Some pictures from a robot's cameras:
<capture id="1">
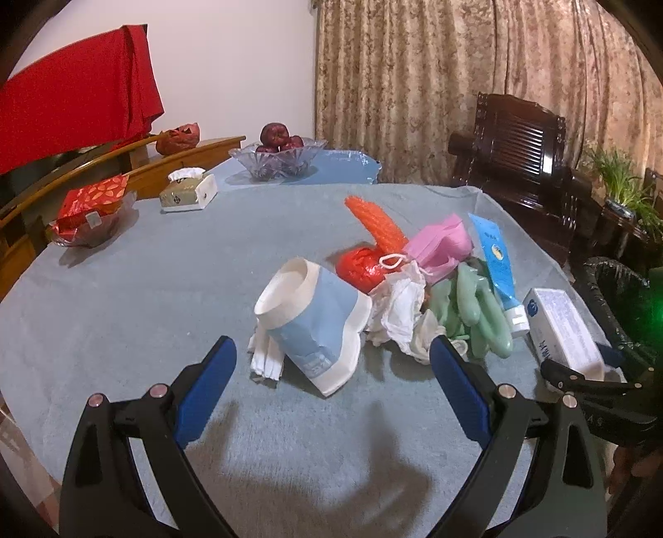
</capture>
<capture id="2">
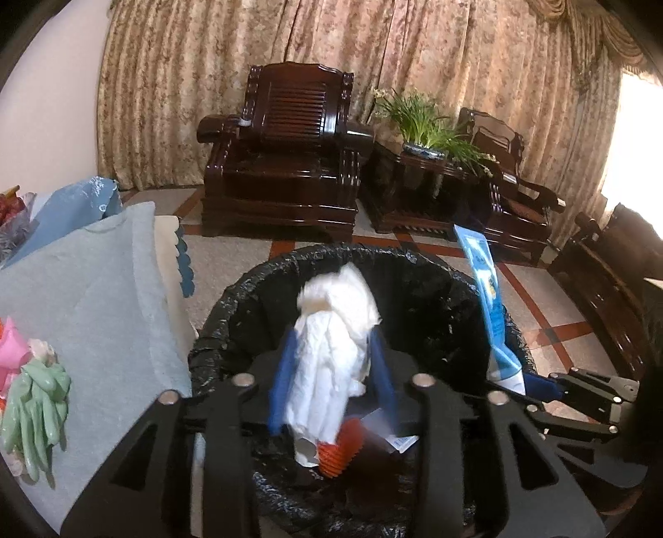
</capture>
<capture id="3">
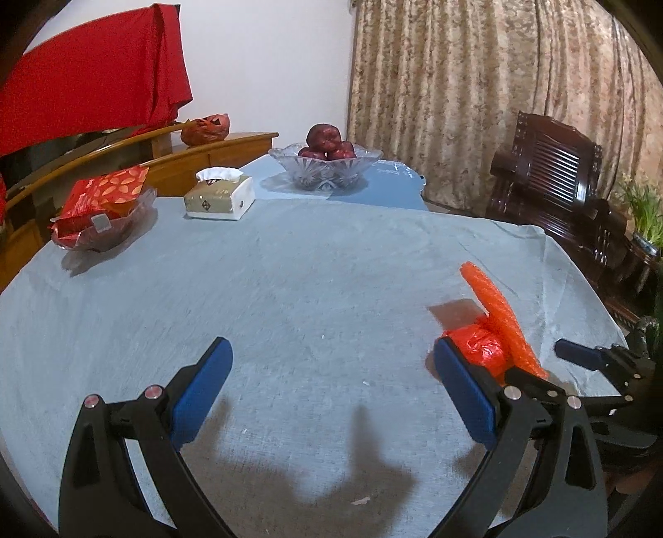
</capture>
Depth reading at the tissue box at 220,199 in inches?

15.6 inches

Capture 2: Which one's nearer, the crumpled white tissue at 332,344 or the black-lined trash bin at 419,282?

the crumpled white tissue

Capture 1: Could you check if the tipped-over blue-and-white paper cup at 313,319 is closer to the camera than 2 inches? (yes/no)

no

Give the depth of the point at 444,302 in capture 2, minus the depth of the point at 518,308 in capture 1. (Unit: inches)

5.3 inches

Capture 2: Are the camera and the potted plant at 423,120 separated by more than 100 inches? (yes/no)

no

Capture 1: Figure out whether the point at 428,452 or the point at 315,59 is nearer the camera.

the point at 428,452

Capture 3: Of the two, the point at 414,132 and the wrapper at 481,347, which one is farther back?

the point at 414,132

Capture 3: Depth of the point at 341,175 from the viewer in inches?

20.2 inches

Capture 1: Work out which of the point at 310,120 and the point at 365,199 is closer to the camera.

the point at 365,199

